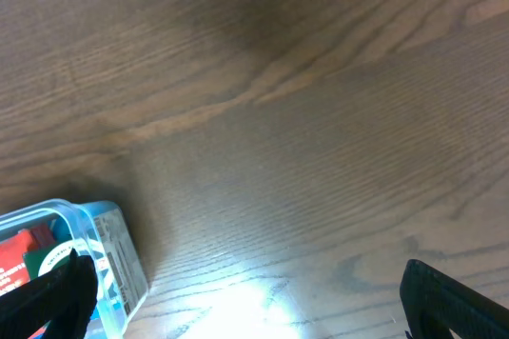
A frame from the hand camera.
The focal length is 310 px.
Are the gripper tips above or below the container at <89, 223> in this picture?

The gripper tips appear below the container at <89, 223> in the picture.

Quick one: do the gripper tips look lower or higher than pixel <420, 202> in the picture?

The gripper tips are lower in the picture.

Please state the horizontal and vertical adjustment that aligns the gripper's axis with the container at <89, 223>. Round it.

It's 13 centimetres left and 7 centimetres down.

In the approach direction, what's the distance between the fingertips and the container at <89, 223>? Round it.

14 centimetres forward.

